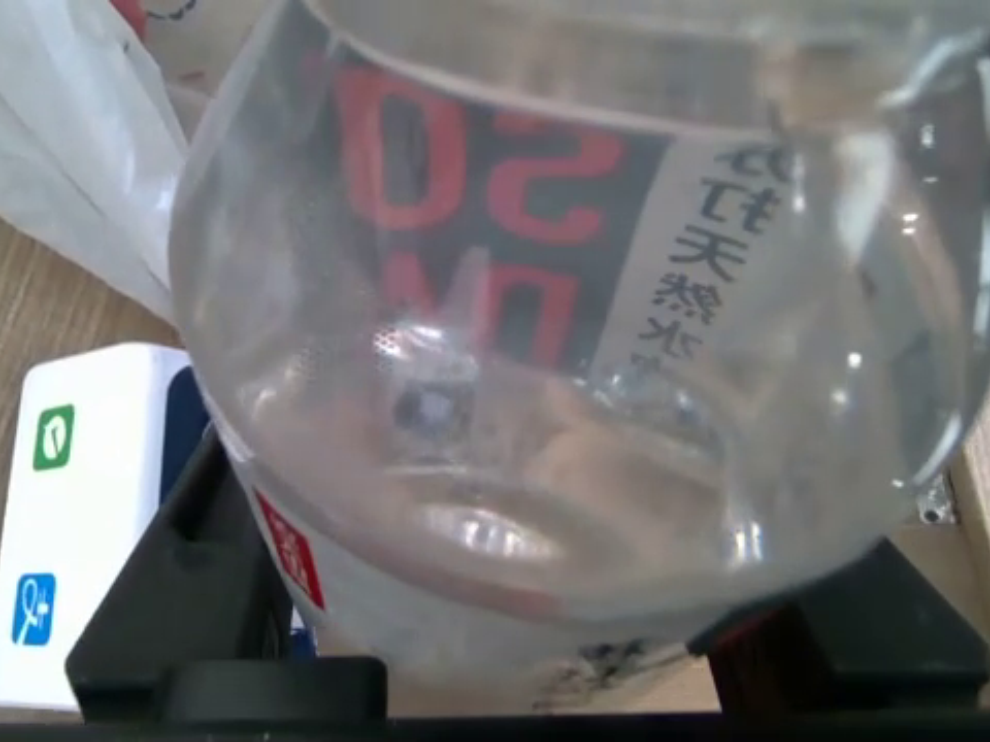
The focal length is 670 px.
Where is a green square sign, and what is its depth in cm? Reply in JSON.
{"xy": [56, 419], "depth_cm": 19.2}
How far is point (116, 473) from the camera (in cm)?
17.7
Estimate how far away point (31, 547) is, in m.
0.183
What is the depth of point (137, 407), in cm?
18.2
